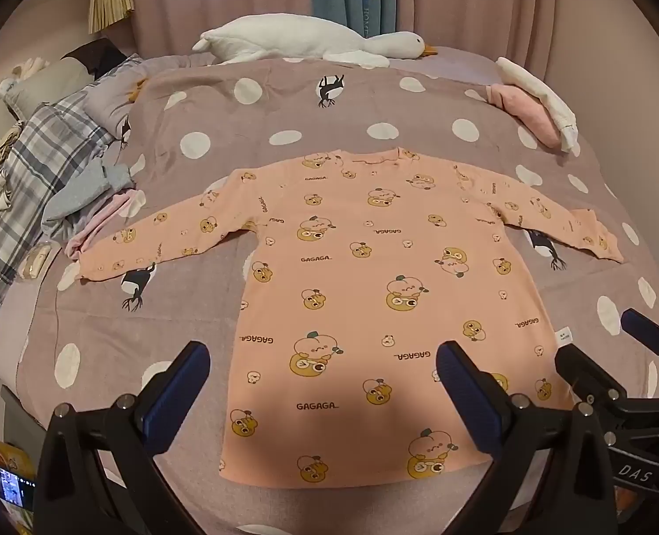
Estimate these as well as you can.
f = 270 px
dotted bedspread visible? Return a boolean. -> True
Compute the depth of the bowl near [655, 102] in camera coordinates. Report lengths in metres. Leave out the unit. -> Bowl not visible.
